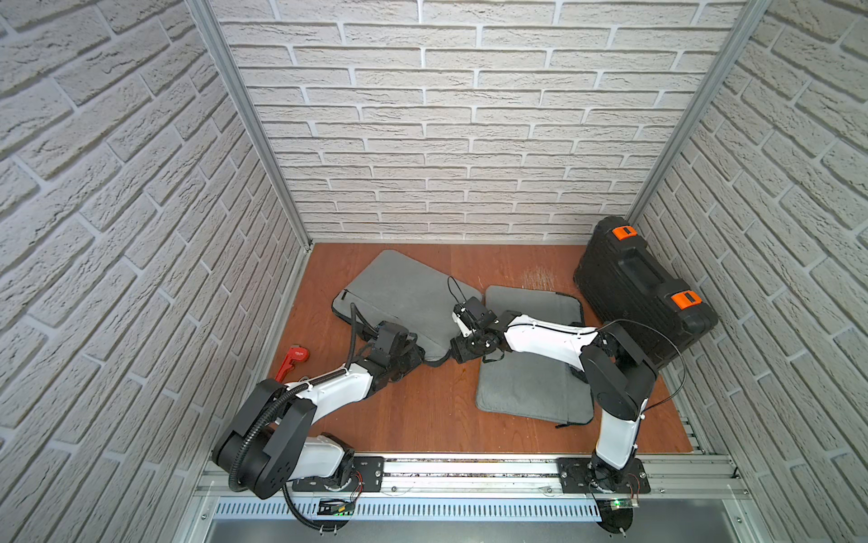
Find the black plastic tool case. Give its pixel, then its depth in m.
(620, 280), 0.877 m
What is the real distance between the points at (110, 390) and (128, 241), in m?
0.25
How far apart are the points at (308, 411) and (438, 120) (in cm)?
79.7
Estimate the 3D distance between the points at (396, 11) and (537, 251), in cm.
83.0
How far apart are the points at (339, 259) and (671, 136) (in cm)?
111.6
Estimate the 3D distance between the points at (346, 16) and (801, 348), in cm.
114.8
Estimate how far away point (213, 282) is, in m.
0.77
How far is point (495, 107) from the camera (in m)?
0.89
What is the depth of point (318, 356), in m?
0.95
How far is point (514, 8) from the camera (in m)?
0.72
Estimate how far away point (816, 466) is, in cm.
59.7
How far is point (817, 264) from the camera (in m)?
0.59
